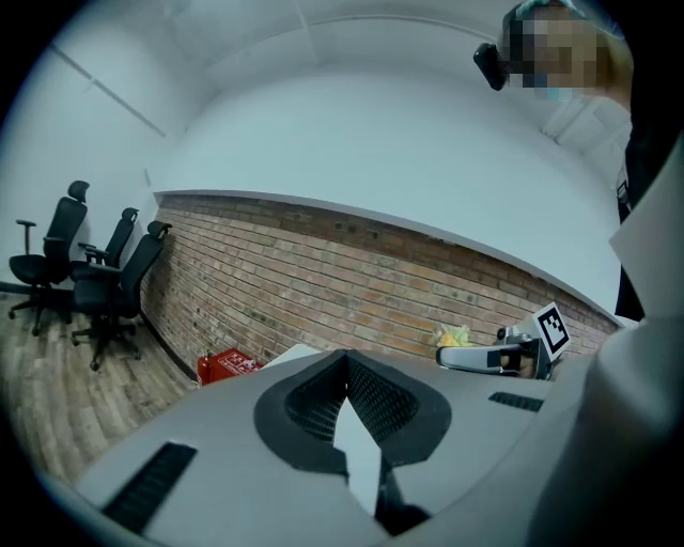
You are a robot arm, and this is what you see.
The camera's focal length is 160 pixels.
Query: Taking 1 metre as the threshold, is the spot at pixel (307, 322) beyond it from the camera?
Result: No.
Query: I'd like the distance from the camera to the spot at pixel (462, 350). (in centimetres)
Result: About 15.7 centimetres.
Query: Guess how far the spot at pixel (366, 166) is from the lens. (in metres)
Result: About 0.671 metres.
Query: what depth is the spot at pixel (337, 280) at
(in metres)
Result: About 0.777 metres.
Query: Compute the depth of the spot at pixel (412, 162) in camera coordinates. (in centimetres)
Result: About 63.5 centimetres.
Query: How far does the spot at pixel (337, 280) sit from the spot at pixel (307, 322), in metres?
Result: About 0.257 metres.
